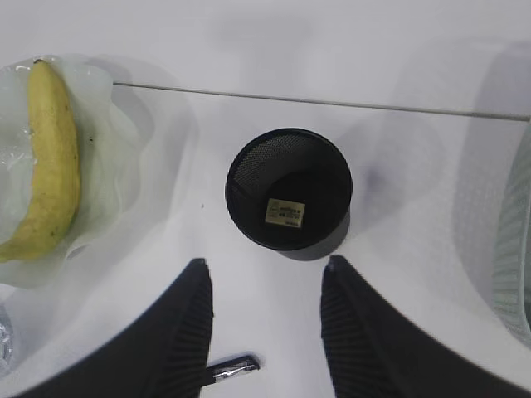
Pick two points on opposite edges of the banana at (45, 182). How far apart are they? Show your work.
Actual size ≈ 17.3 cm
Opposite edges: (33, 258), (63, 82)
Size in pixels = sqrt((63 - 33)^2 + (258 - 82)^2) = 179 px
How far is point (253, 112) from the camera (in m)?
0.397
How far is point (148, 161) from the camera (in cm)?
40.8
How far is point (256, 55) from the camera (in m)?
0.415
